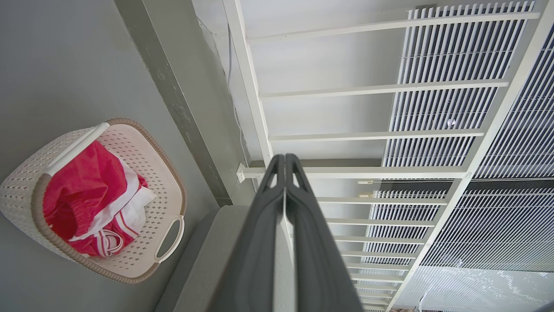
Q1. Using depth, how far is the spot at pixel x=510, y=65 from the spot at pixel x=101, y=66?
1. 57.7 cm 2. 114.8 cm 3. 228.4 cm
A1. 2

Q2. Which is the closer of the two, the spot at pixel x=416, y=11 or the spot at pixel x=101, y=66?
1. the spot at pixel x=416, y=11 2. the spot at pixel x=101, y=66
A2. 2

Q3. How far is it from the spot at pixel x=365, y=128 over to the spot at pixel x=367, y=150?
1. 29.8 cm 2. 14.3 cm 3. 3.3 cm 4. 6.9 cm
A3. 2

